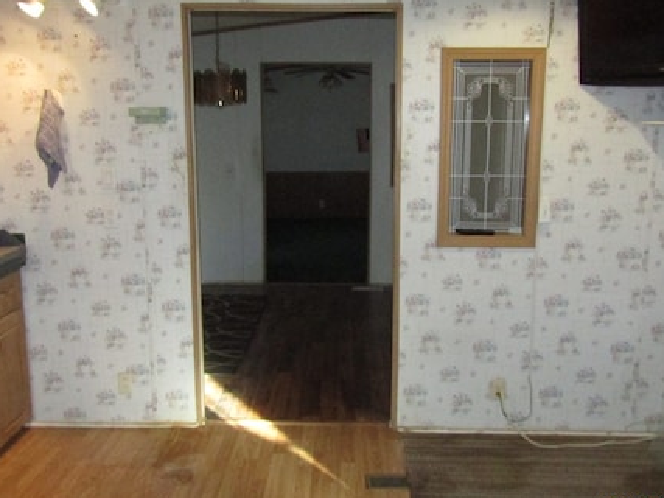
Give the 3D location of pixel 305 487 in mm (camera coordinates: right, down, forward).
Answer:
(-119, 1070, 3133)

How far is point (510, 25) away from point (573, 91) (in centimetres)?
43

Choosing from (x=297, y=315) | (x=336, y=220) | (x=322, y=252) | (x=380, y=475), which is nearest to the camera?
(x=380, y=475)

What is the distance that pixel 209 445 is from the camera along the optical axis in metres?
3.52

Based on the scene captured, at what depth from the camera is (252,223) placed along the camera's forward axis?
22.3 feet

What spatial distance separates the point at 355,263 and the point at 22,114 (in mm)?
4843

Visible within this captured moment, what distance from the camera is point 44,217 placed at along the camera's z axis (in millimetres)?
3534

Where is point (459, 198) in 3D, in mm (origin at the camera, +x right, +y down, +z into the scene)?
(637, -253, 3495)

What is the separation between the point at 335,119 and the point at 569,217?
28.3ft

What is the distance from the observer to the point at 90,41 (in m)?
3.38

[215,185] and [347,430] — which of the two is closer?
[347,430]

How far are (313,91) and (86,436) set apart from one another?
8963 millimetres

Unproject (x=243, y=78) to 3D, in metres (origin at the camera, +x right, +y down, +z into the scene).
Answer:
(-0.77, -1.47, 5.99)

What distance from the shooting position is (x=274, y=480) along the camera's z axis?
320 centimetres

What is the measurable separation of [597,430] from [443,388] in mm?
825

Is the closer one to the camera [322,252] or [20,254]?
[20,254]

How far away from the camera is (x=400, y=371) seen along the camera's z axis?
3.64 meters

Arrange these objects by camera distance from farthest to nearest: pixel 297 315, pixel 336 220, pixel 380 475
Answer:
1. pixel 336 220
2. pixel 297 315
3. pixel 380 475

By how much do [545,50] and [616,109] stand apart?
17.7 inches

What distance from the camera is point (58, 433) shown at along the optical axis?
3642mm

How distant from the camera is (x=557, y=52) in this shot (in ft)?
10.9

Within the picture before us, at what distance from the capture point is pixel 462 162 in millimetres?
3464

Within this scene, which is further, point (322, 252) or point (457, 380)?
point (322, 252)
